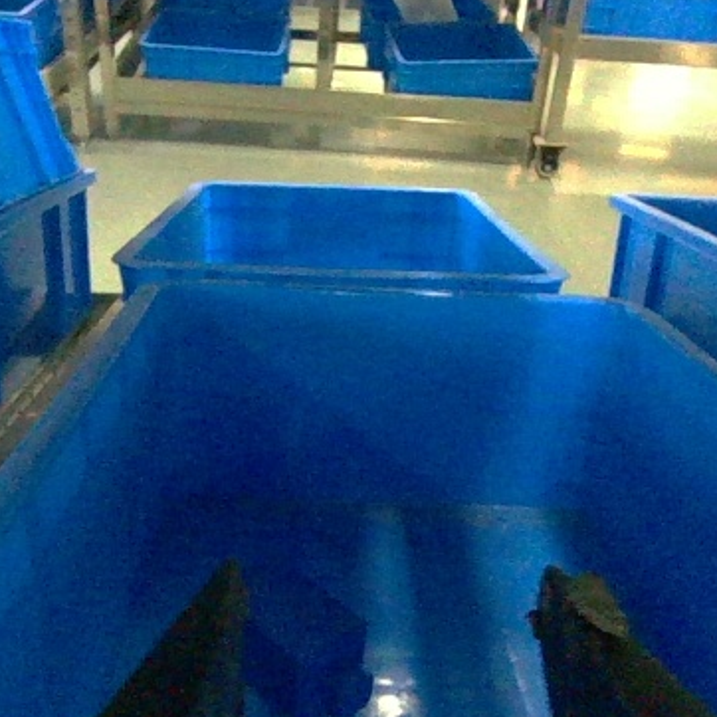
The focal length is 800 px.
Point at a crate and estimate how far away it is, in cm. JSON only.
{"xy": [414, 238], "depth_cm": 94.7}
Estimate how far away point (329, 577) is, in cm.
49.0
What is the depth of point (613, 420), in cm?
50.8
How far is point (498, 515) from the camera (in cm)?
55.5
